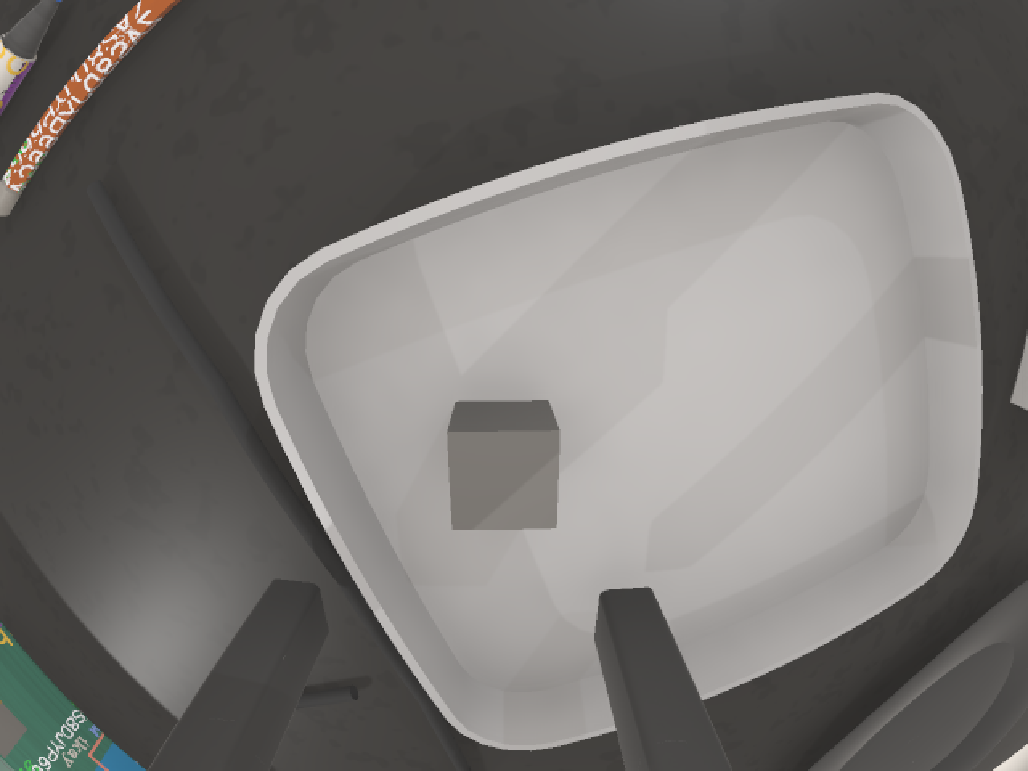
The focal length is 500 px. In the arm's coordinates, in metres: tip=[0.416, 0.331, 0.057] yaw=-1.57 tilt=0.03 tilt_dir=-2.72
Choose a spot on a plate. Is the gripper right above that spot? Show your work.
Plate: pixel (948, 702)
Spot straight below the gripper: (460, 592)
Offset right in the image ≈ 0.236 m
Offset up in the image ≈ -0.116 m
Image right, in the arm's axes = (cos(yaw), sin(yaw)) = (cos(-1.57), sin(-1.57)) = (0.001, -1.000)
Image up, in the arm's axes = (-sin(yaw), cos(yaw)) = (1.000, 0.001)
Move = offset right × image right + offset up × image up = 0.236 × (0.001, -1.000) + (-0.116) × (1.000, 0.001) = (-0.116, -0.236) m
Goal = tip + move = (0.416, 0.331) + (-0.116, -0.236) = (0.300, 0.095) m
Length of the move = √((-0.116)² + (-0.236)²) = 0.263 m
Lined up (within 0.02 m)? 0.263 ≥ 0.02, so no
